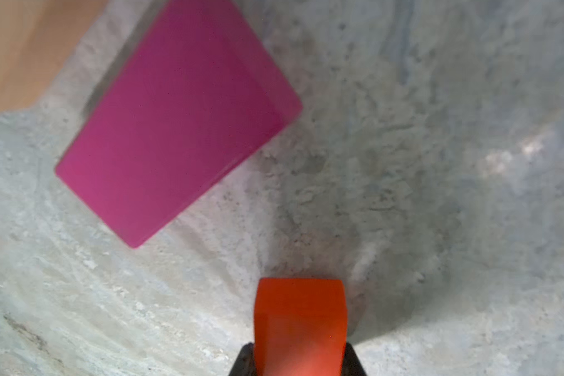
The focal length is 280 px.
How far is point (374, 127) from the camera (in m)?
0.06
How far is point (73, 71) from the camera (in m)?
0.07
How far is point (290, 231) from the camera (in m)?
0.08
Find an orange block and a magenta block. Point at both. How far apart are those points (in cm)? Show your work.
Orange block: pixel (301, 307), depth ≈ 7.3 cm
Magenta block: pixel (199, 100), depth ≈ 5.3 cm
Gap in the image plane ≈ 4.8 cm
Depth gap = 7.3 - 5.3 = 2.0 cm
Total distance = √(gap in the image plane² + depth gap²) = √(4.8² + 2.0²) = 5.2 cm
